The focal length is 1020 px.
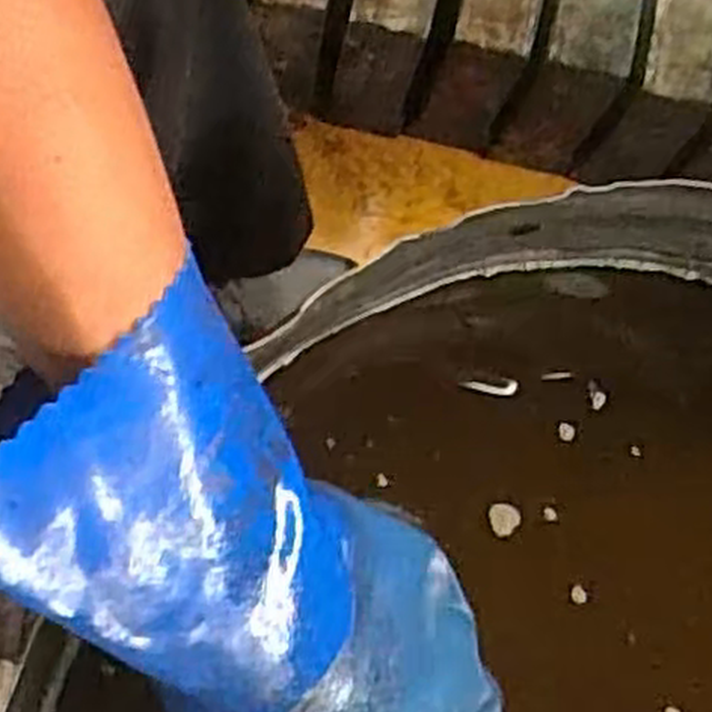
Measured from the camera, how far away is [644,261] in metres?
0.560

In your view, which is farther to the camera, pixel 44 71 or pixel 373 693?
pixel 373 693

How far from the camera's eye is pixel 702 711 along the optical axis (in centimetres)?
49.7

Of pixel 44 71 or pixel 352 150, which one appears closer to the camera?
pixel 44 71

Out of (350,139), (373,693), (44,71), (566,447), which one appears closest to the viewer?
(44,71)

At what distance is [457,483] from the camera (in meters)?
0.511

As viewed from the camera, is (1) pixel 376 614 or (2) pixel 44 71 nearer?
(2) pixel 44 71

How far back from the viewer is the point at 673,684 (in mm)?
498

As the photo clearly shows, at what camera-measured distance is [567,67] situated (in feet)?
2.609

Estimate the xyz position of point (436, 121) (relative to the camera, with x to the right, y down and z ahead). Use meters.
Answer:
(0.070, -0.208, 0.893)

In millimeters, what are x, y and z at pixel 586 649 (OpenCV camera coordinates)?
(103, 132, 498)

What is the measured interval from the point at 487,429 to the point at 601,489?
0.060 m

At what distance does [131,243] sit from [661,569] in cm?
33.4

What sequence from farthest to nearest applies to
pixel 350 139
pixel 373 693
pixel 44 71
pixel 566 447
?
pixel 350 139 → pixel 566 447 → pixel 373 693 → pixel 44 71

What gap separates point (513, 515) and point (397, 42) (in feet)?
1.427

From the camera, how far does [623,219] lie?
0.505 meters

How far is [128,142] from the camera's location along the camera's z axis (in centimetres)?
28.7

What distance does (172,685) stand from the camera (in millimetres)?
302

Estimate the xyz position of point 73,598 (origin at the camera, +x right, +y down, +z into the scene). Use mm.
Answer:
(-77, 65, 279)

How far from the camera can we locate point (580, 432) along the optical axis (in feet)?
1.722

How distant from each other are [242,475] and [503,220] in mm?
223

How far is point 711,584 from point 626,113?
0.436m

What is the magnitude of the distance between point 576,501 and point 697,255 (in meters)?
0.141
